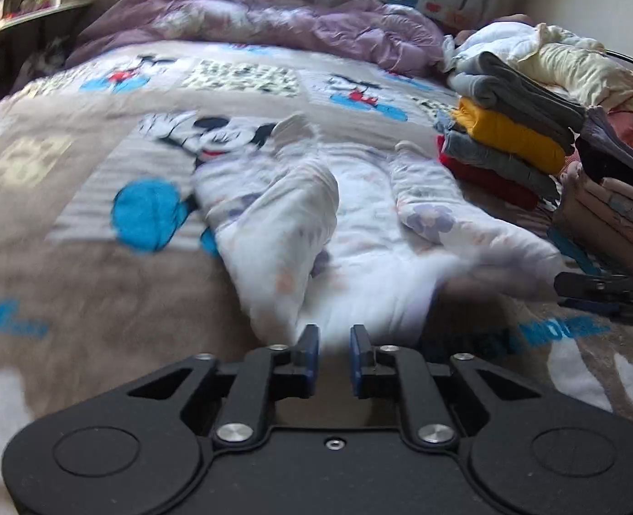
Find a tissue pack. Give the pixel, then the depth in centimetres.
I can't see the tissue pack here.
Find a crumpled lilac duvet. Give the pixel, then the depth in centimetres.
<262, 20>, 112.5 cm
